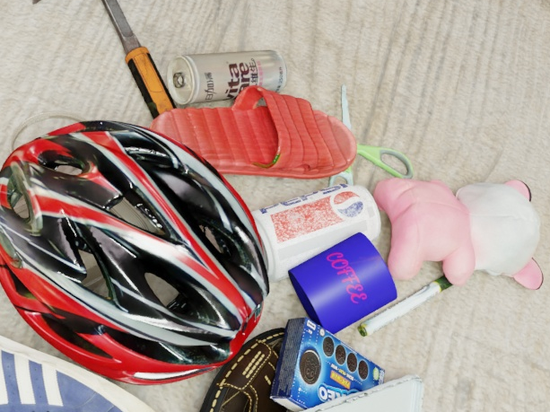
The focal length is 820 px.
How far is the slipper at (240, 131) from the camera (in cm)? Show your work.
Edges: (150, 127), (356, 142)
True size across the line of sight ≈ 22.7 cm
Size in pixels = sqrt((356 - 150)^2 + (142 - 127)^2) = 207 px
Depth = focal length * true size / size in pixels = 820 * 22.7 / 207 = 89.9 cm
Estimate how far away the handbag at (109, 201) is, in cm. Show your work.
Edges: (0, 211), (217, 211)
True size across the line of sight ≈ 24.1 cm
Size in pixels = 217 - 0 = 217 px
Depth = focal length * true size / size in pixels = 820 * 24.1 / 217 = 91.1 cm
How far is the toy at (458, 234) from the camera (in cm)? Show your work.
Edges: (391, 233), (539, 235)
True size across the line of sight ≈ 16.8 cm
Size in pixels = sqrt((539 - 391)^2 + (235 - 233)^2) = 148 px
Depth = focal length * true size / size in pixels = 820 * 16.8 / 148 = 93.1 cm
